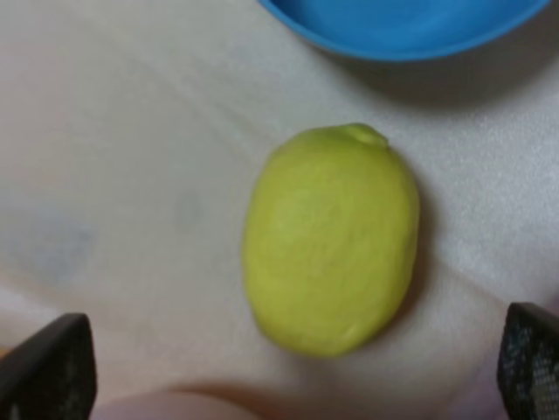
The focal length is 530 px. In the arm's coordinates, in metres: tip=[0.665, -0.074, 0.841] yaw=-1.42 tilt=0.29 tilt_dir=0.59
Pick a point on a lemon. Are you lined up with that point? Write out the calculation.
Lemon: at (330, 238)
Going straight down, the gripper lands at: (301, 293)
Gap right in the image ≈ 0.009 m
Gap up in the image ≈ 0.017 m
Image right, in the arm's axes = (cos(yaw), sin(yaw)) = (cos(-1.42), sin(-1.42)) = (0.150, -0.989)
Image up, in the arm's axes = (-sin(yaw), cos(yaw)) = (0.989, 0.150)
Move = gap right · image right + gap up · image up = 0.009 · (0.150, -0.989) + 0.017 · (0.989, 0.150) = (0.018, -0.006) m
Target = tip + move = (0.665, -0.074) + (0.018, -0.006) = (0.683, -0.080) m
Distance to move = √(0.018² + (-0.006)²) = 0.019 m
Lined up (within 0.02 m)? 0.019 < 0.02, so yes
